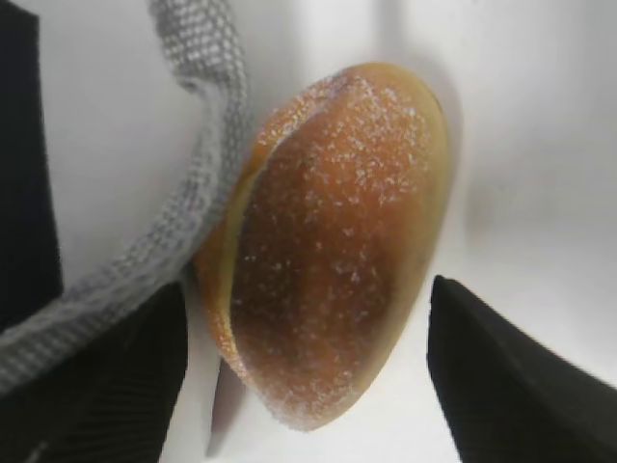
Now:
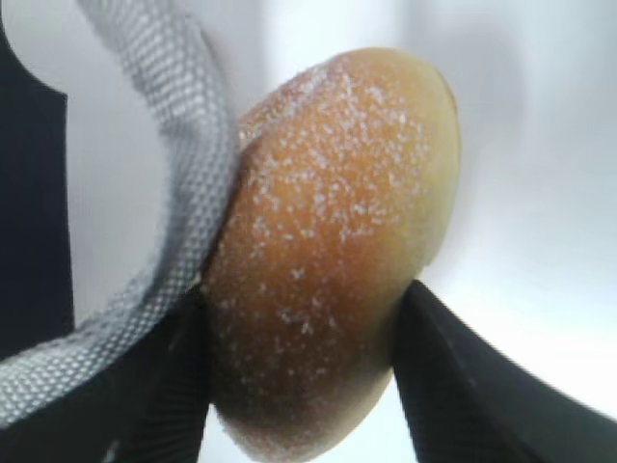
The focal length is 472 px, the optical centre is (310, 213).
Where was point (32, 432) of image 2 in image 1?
on the gripper
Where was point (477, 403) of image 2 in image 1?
on the gripper
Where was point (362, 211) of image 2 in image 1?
moved
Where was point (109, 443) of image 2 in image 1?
on the gripper
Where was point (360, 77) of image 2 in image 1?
moved
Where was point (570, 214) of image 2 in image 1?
out of view
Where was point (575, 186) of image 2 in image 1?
out of view
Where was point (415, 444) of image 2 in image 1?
on the gripper
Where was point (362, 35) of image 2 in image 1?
out of view
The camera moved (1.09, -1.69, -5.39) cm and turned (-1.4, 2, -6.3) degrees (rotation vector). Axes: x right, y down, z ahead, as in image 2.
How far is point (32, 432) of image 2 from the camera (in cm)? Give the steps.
Match in image 1: it moves with the camera, so can't triangulate
Depth by eye ≈ 6.2 cm
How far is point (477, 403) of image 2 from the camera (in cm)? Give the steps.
Match in image 1: it moves with the camera, so can't triangulate
Depth by eye ≈ 6.9 cm
